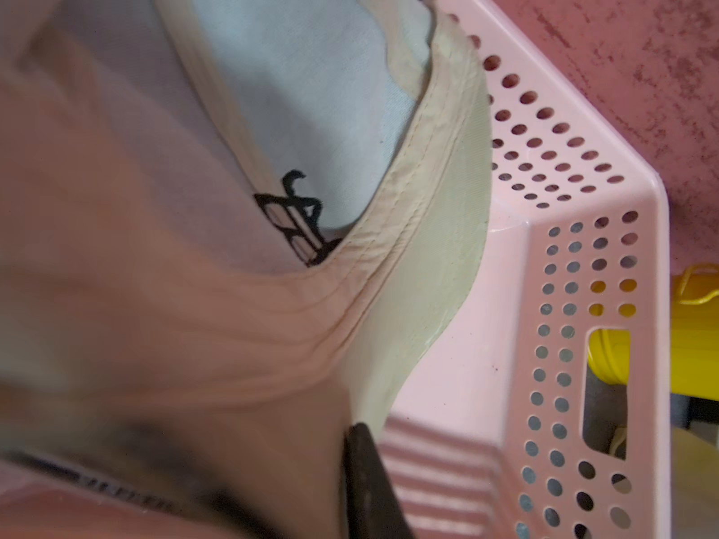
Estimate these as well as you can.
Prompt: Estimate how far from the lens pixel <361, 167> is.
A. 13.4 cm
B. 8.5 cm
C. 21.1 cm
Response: A. 13.4 cm

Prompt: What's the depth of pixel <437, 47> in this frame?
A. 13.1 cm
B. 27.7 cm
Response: A. 13.1 cm

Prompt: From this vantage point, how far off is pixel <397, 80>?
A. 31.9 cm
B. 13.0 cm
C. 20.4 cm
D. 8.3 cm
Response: B. 13.0 cm

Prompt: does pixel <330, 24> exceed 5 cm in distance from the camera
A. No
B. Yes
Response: B. Yes

